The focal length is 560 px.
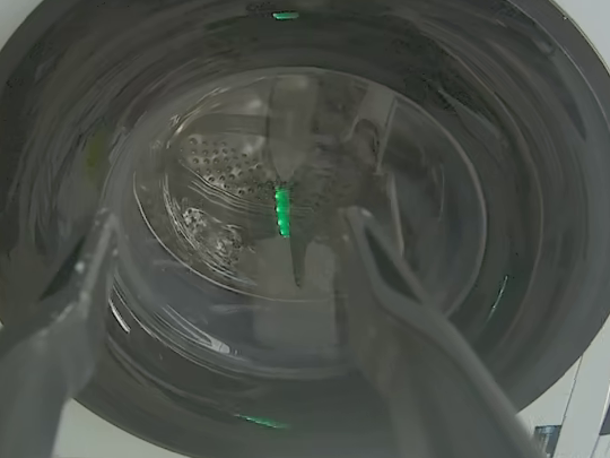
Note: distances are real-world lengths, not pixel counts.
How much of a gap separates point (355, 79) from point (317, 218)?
5.23 inches

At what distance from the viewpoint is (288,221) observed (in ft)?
1.626

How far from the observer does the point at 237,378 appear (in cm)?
53.8

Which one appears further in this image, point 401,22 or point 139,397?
point 139,397

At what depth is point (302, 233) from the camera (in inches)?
19.72

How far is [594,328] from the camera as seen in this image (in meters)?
0.464

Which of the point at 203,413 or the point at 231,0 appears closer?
the point at 231,0

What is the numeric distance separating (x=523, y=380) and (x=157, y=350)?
31.8cm

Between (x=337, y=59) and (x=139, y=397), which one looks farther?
(x=139, y=397)

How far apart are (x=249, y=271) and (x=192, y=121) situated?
0.169 m

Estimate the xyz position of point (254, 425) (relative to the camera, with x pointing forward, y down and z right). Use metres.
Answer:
(0.541, 0.188, -0.049)

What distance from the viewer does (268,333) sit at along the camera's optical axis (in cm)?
55.1

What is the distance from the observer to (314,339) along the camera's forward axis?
1.793ft

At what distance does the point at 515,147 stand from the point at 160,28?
24.7 cm

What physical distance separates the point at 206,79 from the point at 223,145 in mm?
91

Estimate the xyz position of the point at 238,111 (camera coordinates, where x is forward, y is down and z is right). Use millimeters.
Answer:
(428, -93, -52)

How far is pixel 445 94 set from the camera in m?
0.370

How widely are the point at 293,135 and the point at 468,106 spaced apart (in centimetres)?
13.7

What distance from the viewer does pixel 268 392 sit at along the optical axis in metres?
0.539

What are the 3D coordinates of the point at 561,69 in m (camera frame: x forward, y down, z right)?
(0.349, -0.098, 0.156)

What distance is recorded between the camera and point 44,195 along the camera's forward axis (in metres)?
0.403
